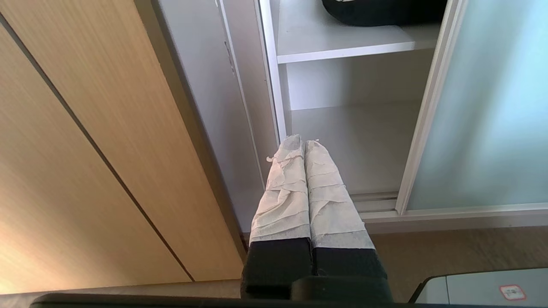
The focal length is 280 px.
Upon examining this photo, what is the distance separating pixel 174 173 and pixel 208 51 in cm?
22.8

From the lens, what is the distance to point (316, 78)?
42.60 inches

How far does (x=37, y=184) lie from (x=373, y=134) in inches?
38.29

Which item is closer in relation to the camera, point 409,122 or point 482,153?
point 482,153

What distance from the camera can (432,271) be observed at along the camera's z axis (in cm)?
73.9

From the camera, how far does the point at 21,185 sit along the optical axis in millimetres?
542

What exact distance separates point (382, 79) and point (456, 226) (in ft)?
1.894

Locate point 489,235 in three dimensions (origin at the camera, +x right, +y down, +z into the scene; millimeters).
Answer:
(620, 223, 794)

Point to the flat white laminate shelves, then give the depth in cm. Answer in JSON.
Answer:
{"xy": [343, 45], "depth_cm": 59.1}

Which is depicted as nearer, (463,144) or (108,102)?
(108,102)

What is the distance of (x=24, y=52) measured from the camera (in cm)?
37.0

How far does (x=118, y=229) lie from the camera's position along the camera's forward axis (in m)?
0.643

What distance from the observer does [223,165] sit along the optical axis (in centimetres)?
65.7

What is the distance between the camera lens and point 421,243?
0.799 metres

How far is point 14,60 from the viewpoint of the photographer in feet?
1.237

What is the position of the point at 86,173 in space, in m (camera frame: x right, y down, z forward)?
(-0.355, 0.029, 0.521)

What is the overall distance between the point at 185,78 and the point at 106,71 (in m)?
0.129

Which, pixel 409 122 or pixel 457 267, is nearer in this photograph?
pixel 457 267
